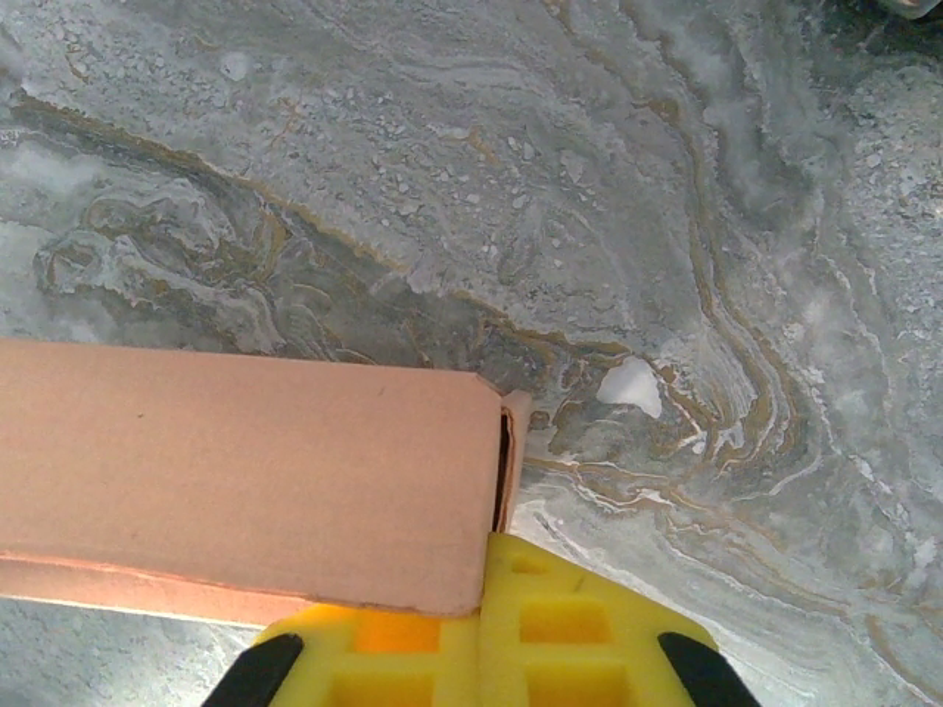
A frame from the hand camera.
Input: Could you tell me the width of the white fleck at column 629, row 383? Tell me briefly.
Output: Something like 0.7 inches.
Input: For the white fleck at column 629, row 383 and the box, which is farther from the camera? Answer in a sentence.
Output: The white fleck lies farther out.
